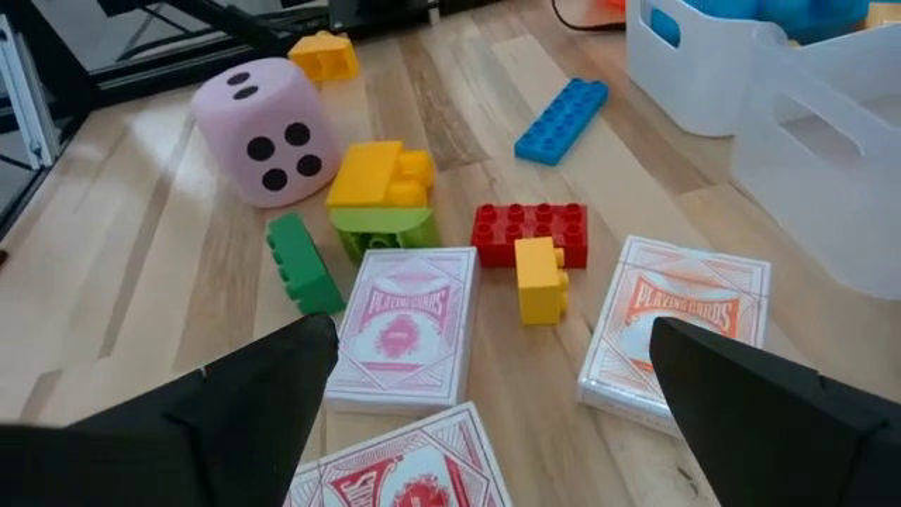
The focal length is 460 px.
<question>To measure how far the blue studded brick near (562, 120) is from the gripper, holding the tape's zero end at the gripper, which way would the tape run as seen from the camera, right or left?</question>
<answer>right</answer>
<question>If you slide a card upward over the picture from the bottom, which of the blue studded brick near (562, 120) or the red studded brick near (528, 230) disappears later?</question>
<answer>the blue studded brick</answer>
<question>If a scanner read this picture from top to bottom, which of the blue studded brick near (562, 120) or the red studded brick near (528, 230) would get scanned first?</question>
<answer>the blue studded brick</answer>
